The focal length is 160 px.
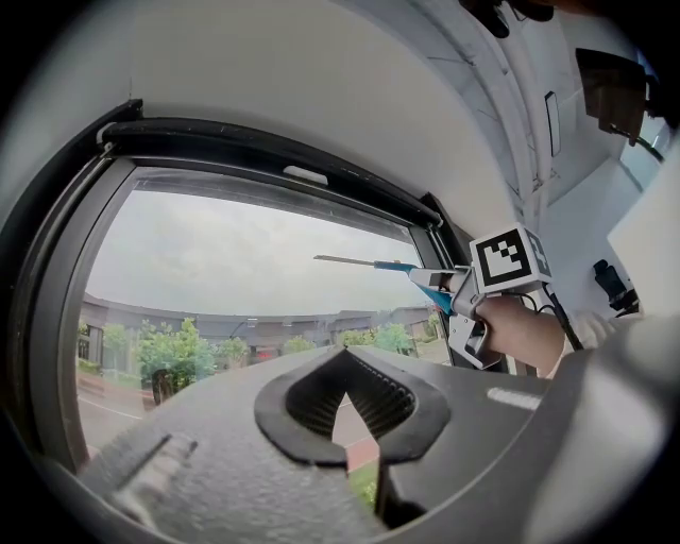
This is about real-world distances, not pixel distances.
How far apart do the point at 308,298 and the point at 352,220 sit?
0.23 m

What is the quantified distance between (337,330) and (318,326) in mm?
37

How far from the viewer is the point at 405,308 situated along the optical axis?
1.234ft

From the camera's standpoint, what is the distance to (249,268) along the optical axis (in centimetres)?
23.9

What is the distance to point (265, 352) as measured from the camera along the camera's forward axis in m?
0.21

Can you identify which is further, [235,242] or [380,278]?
[380,278]

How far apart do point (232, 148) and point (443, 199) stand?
66.9 cm

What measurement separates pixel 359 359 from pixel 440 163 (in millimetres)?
560

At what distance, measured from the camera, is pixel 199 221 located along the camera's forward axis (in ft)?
0.71

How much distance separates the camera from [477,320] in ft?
0.51

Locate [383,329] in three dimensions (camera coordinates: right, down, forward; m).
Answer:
(0.086, 0.131, 0.325)

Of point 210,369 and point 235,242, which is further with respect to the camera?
point 235,242

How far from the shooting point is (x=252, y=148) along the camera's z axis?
19.1 centimetres

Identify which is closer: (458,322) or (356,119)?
(458,322)

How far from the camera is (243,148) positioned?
18.6 centimetres

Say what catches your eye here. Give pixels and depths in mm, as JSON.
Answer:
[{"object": "squeegee", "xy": [366, 261], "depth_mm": 368}]

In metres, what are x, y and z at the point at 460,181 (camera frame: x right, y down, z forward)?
(0.417, -0.311, 0.452)

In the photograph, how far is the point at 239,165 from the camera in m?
0.20
